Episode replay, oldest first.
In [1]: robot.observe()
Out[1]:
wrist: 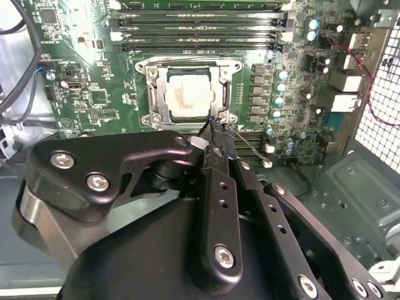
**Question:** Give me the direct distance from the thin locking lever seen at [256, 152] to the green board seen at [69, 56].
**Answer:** 214 mm

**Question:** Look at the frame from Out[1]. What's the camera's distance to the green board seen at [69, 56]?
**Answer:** 230 mm

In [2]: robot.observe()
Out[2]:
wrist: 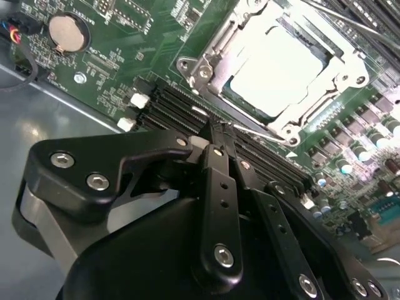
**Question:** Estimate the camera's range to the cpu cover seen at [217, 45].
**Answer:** 140 mm

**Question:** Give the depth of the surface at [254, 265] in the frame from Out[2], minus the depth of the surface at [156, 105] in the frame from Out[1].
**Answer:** -180 mm

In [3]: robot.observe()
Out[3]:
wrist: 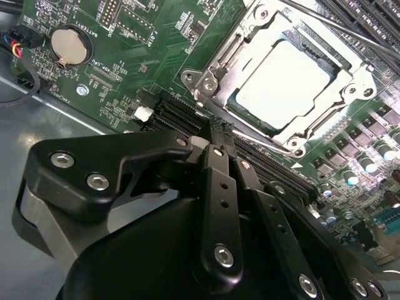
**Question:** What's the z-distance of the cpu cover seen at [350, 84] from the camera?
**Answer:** 140 mm

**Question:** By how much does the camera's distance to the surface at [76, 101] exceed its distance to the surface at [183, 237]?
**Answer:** 93 mm

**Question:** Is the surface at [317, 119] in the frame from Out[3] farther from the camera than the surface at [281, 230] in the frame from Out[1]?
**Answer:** yes

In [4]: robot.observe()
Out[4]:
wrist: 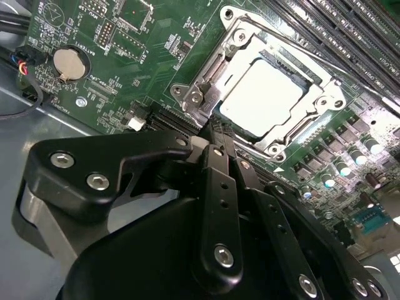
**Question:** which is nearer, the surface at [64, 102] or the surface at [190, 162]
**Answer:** the surface at [190, 162]

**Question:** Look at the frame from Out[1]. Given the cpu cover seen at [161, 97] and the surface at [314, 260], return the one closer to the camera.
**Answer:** the surface at [314, 260]

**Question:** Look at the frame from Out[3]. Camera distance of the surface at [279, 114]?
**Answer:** 153 mm

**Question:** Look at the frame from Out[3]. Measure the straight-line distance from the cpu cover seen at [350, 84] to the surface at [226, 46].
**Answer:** 74 mm

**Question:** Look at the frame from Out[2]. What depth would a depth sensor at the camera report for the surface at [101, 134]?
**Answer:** 168 mm

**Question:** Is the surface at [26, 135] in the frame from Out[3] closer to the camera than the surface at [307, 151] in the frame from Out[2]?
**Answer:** yes

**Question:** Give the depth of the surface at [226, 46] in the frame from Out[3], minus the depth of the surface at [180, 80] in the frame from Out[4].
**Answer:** -29 mm

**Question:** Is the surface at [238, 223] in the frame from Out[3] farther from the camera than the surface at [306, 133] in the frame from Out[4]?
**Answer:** no

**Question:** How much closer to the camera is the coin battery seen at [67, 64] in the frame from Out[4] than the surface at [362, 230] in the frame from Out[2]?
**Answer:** 49 mm

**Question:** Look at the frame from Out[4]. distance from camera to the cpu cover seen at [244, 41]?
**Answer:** 142 mm

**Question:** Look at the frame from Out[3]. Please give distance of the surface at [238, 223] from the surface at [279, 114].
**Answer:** 96 mm

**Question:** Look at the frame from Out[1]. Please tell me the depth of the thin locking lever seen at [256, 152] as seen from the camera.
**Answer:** 282 mm

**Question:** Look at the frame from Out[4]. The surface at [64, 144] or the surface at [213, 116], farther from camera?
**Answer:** the surface at [213, 116]

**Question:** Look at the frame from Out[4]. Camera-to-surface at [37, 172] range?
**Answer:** 66 mm

